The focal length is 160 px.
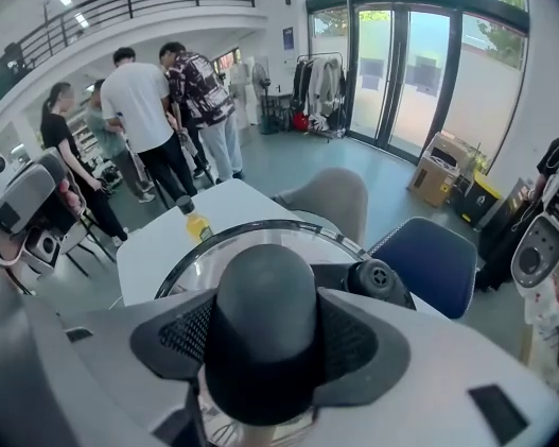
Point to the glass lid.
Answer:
(225,250)

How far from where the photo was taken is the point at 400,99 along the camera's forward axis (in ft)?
6.38

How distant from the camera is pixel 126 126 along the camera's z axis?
88.5 centimetres

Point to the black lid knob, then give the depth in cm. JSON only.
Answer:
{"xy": [266, 308], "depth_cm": 6.8}

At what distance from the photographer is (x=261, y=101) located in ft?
11.08

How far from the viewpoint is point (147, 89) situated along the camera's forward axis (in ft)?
2.62

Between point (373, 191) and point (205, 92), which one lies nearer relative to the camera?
point (205, 92)

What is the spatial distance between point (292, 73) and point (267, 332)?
4500mm

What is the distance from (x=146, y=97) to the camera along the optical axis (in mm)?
825

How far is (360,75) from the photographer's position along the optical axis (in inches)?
85.67

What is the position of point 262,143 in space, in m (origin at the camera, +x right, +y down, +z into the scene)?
(-0.343, -1.680, 3.139)

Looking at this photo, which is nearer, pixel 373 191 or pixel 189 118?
pixel 189 118

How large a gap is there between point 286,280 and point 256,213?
0.55 metres

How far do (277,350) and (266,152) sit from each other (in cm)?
312.8

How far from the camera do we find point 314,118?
120.56 inches

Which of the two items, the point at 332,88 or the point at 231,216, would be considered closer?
the point at 231,216

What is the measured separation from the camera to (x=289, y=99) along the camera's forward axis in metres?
3.33

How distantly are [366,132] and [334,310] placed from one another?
12.415 ft

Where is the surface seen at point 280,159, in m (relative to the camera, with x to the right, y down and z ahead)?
(0.029, -1.096, 2.643)
